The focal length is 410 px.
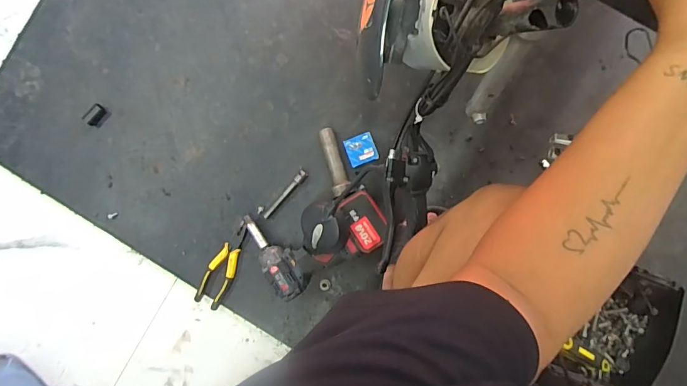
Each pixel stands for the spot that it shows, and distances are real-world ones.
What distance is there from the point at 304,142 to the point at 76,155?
513 millimetres

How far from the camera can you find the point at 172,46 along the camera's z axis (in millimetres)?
967

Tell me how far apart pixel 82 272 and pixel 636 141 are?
3.410ft

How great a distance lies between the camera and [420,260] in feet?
1.662

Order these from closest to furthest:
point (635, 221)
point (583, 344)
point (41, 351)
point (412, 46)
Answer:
1. point (635, 221)
2. point (412, 46)
3. point (583, 344)
4. point (41, 351)

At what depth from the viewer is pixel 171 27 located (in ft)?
3.176

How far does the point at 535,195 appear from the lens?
1.095 feet

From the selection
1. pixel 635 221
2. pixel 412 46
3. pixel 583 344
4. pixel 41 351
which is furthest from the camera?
pixel 41 351

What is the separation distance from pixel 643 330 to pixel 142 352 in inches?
39.29

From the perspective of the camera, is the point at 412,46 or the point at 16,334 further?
the point at 16,334

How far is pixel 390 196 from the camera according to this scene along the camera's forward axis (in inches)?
24.12

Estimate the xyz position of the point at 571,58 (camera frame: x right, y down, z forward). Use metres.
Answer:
(0.500, -0.294, 0.904)

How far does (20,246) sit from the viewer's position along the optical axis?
0.928 meters

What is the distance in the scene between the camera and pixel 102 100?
3.150 ft

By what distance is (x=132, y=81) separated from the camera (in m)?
0.969

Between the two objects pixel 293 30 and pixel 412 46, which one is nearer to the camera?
pixel 412 46

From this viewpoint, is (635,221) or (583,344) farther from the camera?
(583,344)

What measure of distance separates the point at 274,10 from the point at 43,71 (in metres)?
0.562

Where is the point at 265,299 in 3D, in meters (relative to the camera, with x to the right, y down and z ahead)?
(-0.169, 0.233, 0.902)

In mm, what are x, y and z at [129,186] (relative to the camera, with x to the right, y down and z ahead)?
(-474, -15, 927)

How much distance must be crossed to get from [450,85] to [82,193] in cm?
83.3

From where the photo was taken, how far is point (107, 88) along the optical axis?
976 mm

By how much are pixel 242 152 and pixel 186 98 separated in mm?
191
